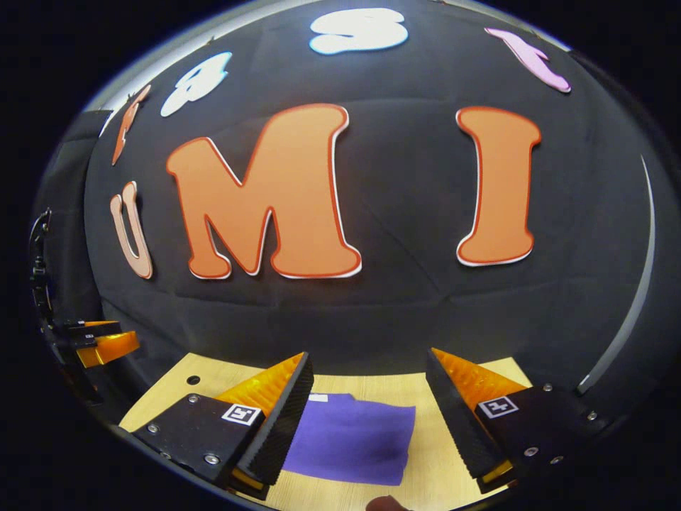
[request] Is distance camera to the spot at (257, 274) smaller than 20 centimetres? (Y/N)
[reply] N
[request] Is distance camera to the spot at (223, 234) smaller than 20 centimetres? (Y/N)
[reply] N
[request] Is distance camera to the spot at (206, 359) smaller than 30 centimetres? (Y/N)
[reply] N
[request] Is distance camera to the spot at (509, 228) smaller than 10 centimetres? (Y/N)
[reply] N
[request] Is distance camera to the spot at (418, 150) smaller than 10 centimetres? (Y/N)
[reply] N
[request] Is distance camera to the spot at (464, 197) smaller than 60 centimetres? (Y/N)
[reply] Y
